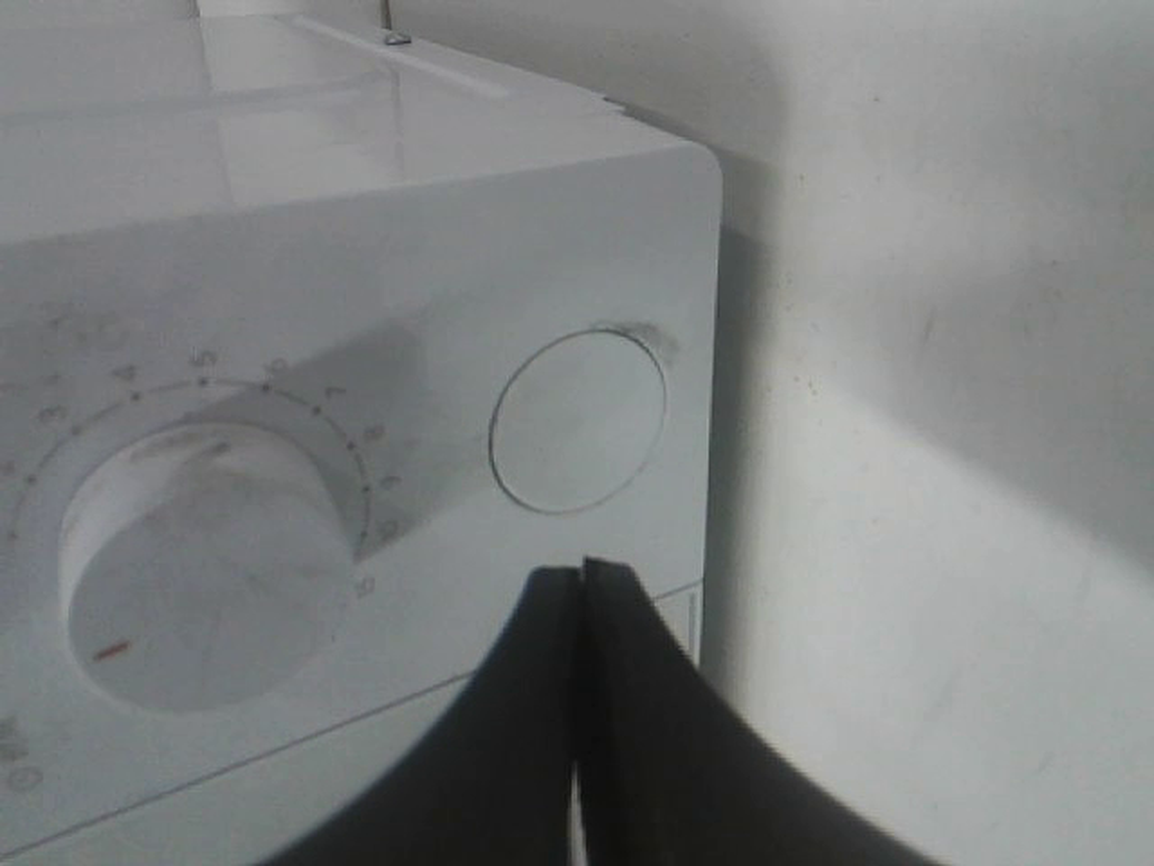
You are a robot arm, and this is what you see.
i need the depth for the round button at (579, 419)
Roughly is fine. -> 16 cm
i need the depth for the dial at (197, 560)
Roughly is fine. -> 12 cm
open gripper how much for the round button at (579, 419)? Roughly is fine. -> 4 cm
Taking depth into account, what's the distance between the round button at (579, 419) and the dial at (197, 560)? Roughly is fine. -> 7 cm
